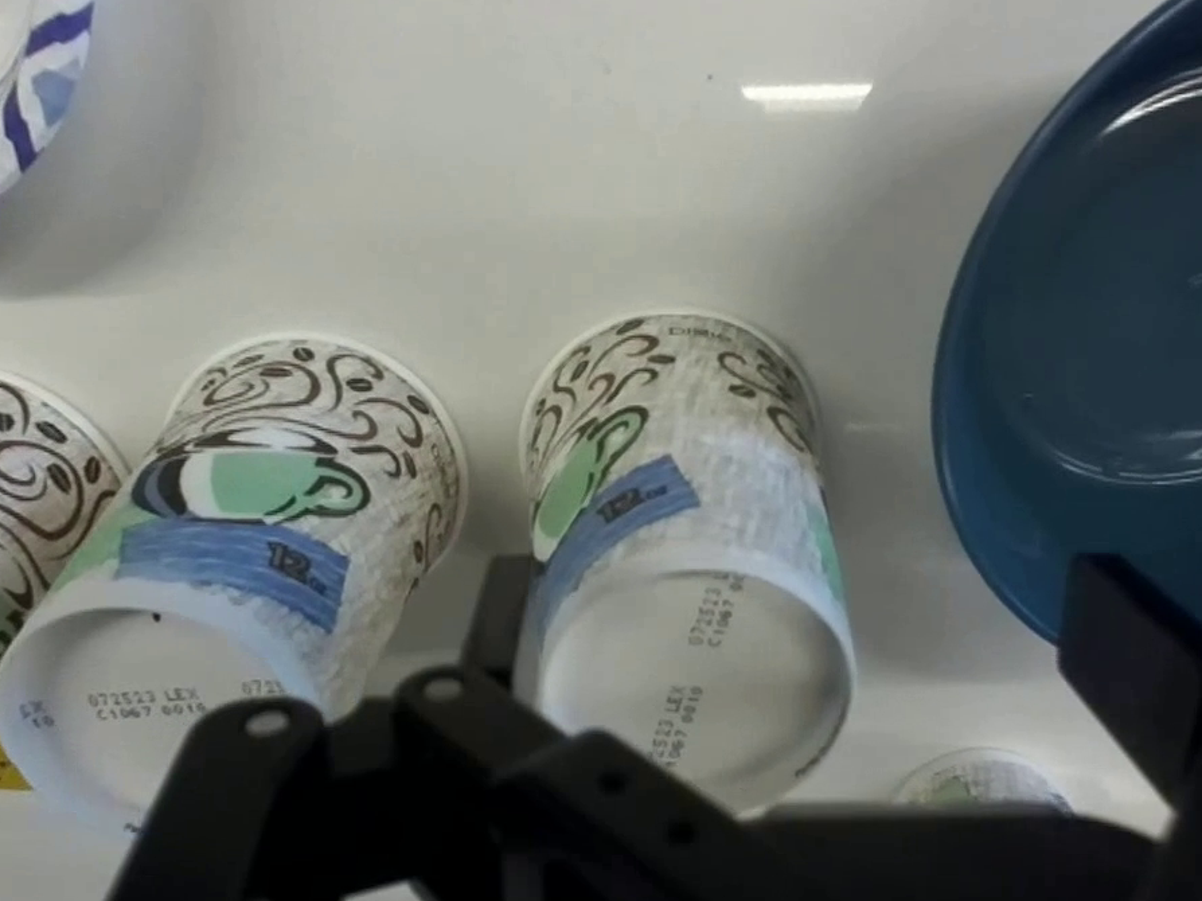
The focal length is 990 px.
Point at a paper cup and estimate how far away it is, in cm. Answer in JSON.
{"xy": [270, 538], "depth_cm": 20.3}
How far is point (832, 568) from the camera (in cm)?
20.1
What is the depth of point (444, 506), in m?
0.278
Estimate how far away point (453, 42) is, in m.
0.243
